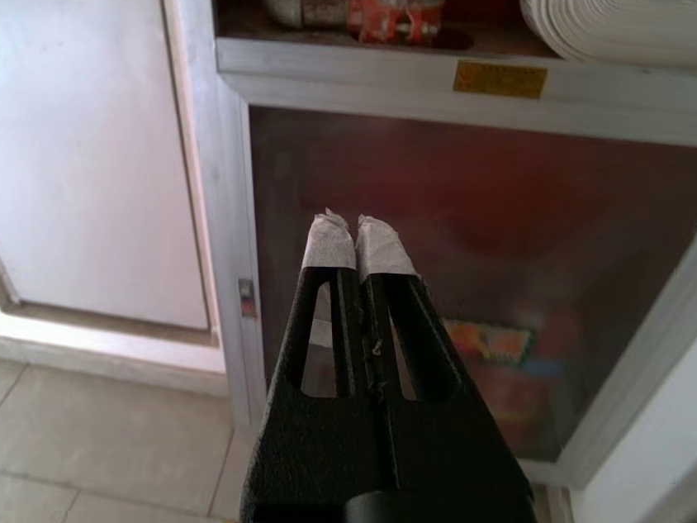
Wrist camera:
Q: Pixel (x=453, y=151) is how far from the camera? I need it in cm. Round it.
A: Maybe 64cm.
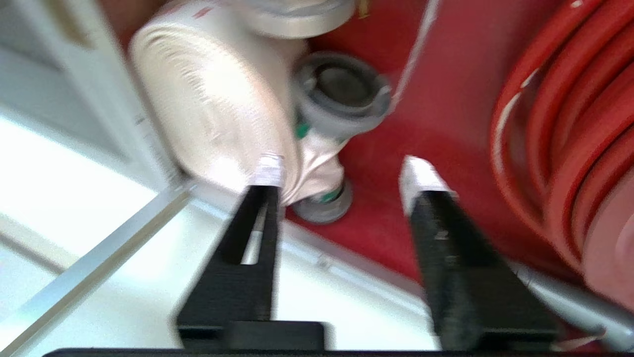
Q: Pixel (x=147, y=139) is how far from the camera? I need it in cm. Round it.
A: Maybe 40cm.
